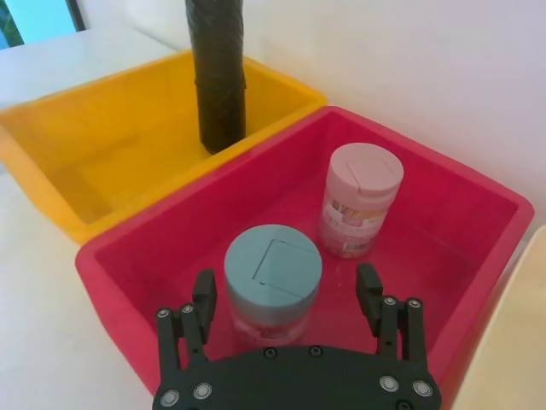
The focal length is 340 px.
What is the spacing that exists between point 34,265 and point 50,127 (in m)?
0.125

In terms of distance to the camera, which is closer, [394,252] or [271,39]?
[394,252]

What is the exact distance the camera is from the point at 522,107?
0.250 metres

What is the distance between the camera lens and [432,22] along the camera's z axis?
0.262 metres

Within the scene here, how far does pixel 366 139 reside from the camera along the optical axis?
0.278 metres

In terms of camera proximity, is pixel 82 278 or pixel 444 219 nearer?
pixel 82 278

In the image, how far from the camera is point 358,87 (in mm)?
335

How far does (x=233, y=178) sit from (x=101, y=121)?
175mm

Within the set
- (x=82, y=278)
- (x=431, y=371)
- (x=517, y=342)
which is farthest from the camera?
(x=517, y=342)

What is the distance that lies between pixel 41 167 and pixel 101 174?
2.02 inches

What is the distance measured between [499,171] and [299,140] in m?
0.173

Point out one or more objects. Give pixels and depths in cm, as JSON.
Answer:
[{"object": "pink-lidded jar", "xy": [359, 198], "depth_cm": 21.3}, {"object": "blue-lidded jar", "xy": [273, 279], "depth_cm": 16.0}, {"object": "red bin", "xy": [435, 248], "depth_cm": 27.2}]

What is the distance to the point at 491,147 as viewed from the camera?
278mm

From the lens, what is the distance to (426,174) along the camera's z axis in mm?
256

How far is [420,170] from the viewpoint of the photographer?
0.847 feet

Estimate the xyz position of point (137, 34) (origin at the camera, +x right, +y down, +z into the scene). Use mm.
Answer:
(-226, -282, 550)

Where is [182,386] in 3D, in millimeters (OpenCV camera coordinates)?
(-29, 56, 103)

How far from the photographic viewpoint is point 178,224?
221mm
